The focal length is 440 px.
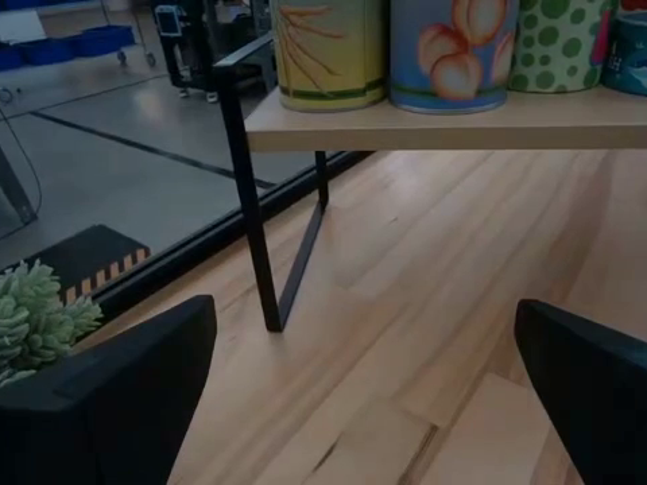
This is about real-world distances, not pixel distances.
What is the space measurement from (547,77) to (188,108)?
398.5 cm

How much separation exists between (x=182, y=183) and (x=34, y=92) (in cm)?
295.2

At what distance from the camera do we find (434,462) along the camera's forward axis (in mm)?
221

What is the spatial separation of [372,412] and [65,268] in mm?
2032

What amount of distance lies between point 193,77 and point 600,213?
12.478ft

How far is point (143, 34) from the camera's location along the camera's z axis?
4718mm

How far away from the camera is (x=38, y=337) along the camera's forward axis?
0.594 ft

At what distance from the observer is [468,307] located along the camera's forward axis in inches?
12.34

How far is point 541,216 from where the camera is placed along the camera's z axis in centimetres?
40.7

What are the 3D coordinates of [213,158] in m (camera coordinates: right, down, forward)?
(-0.720, -0.553, 2.892)

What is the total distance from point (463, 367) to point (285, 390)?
112mm

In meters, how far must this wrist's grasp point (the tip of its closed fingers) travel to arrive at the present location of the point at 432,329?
0.20

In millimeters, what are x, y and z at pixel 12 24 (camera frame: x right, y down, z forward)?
(-2832, -1985, 4037)

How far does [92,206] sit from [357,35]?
2.54 metres

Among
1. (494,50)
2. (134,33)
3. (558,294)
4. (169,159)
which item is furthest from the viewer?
(134,33)

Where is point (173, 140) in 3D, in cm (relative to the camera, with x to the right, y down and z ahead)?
(-109.1, -74.0, 320.4)

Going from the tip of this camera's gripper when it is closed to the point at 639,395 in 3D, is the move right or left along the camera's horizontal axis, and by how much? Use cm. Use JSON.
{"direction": "right", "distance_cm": 3.9}

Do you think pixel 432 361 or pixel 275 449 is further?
pixel 432 361

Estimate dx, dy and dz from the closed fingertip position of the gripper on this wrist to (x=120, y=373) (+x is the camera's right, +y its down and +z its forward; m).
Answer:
(-0.044, 0.000, -0.043)

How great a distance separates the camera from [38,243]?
6.995ft

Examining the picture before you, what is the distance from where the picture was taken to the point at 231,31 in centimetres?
347.5

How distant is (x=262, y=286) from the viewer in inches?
11.42

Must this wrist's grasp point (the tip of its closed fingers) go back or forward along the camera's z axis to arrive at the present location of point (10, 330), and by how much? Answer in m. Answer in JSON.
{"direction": "forward", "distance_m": 0.058}

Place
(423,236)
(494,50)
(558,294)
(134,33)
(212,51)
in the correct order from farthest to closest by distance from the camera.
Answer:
1. (134,33)
2. (212,51)
3. (423,236)
4. (558,294)
5. (494,50)

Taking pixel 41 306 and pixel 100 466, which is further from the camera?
pixel 41 306

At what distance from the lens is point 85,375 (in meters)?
0.07

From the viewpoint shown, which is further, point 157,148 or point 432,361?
point 157,148
